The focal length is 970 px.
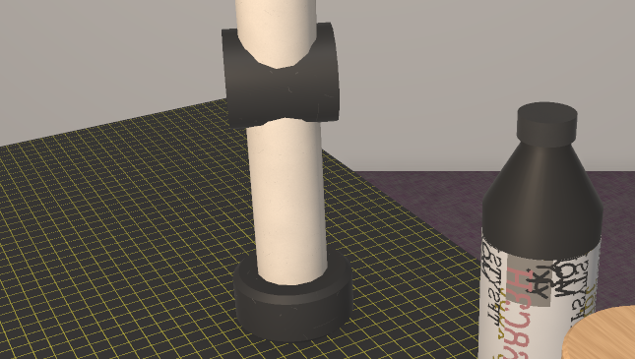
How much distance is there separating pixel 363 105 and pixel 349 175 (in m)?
1.843

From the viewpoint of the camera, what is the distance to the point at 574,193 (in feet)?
1.585

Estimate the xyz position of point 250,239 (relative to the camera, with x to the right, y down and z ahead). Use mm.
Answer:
(-51, 45, 733)

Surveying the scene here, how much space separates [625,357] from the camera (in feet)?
1.330

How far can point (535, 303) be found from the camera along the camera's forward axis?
499 millimetres

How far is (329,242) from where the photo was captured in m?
0.723

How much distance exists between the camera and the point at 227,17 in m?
2.586

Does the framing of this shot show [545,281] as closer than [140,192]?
Yes

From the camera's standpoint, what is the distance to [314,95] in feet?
1.789

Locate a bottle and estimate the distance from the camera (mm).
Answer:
[536, 254], 487 mm

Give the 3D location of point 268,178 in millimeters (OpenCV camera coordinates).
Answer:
(-29, -1, 575)

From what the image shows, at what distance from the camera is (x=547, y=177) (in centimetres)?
48.1

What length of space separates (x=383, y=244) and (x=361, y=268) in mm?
37

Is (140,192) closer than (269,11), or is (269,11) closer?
(269,11)

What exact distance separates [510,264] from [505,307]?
0.027 m

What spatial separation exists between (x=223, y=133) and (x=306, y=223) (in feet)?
1.164

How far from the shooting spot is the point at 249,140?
57.5 centimetres
